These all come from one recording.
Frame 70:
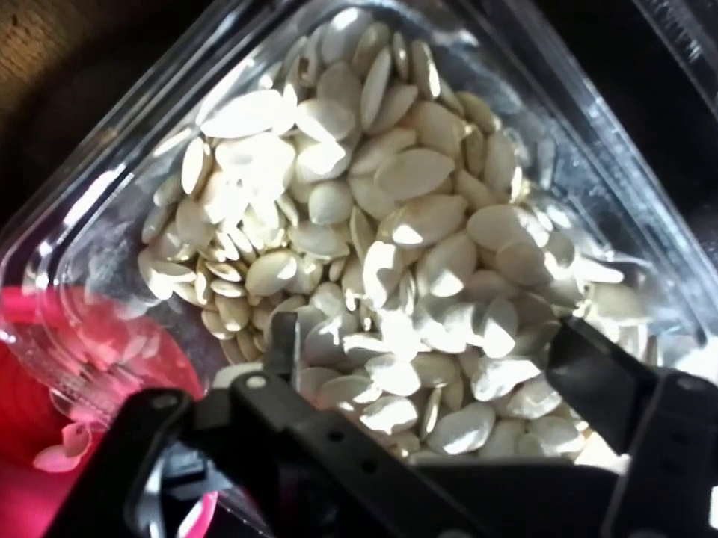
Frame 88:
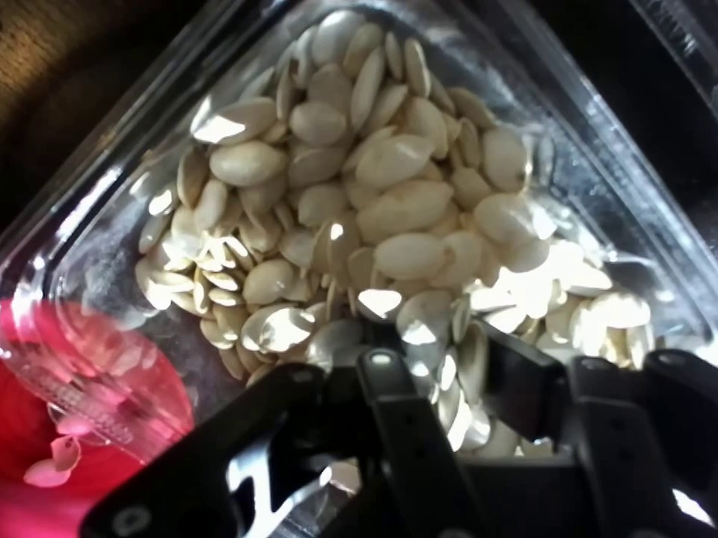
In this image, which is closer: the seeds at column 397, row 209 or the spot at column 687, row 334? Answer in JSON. {"result": "seeds at column 397, row 209"}
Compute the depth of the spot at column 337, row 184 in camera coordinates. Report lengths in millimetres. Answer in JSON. {"result_mm": 147}
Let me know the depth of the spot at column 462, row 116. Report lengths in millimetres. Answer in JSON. {"result_mm": 135}
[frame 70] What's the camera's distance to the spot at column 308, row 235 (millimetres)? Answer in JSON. {"result_mm": 158}
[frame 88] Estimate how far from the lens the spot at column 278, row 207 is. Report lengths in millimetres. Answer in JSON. {"result_mm": 152}
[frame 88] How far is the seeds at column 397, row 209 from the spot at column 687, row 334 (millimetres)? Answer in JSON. {"result_mm": 91}
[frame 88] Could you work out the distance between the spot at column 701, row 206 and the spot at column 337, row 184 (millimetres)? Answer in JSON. {"result_mm": 137}
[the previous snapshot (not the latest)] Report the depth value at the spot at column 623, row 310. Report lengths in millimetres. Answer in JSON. {"result_mm": 164}
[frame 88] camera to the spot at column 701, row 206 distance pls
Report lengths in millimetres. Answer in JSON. {"result_mm": 201}
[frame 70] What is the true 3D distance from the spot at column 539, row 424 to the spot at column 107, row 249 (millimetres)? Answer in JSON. {"result_mm": 142}
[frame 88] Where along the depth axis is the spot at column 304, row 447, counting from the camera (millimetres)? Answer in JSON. {"result_mm": 119}
